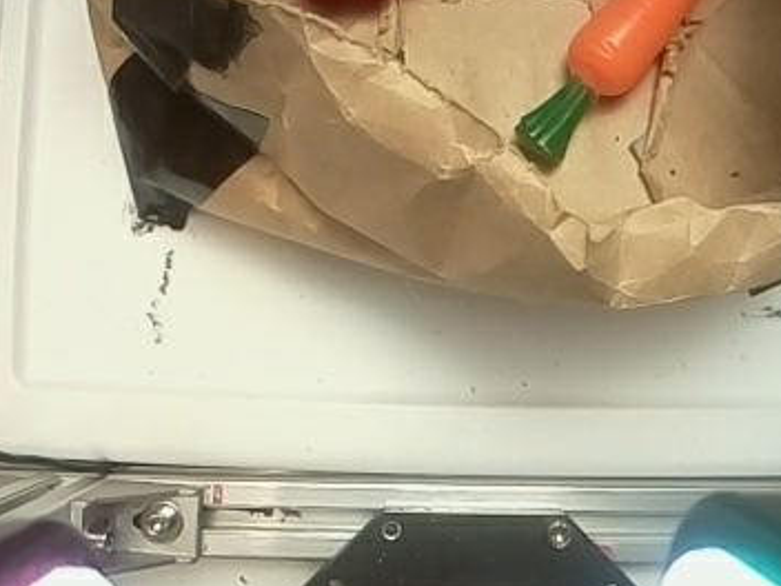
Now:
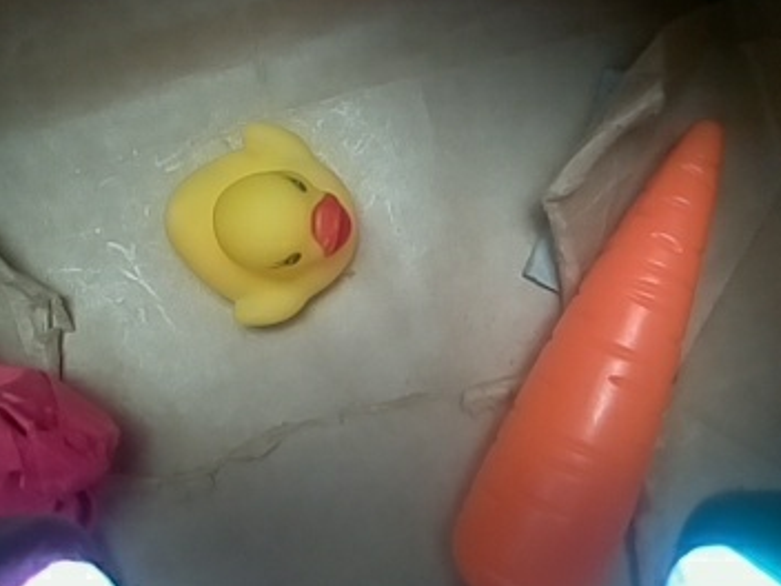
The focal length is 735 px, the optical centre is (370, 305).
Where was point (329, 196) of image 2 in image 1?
out of view
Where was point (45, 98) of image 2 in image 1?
out of view
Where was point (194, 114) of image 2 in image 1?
out of view
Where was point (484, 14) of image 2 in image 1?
out of view
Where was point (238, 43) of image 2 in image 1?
out of view
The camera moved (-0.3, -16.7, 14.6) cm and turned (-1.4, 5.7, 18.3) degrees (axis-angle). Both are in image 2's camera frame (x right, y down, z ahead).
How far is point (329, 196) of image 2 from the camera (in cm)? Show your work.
Match in image 1: out of view, so can't triangulate
Estimated depth ≈ 13.3 cm
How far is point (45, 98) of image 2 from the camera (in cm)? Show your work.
Match in image 1: out of view, so can't triangulate
Estimated depth ≈ 14.2 cm
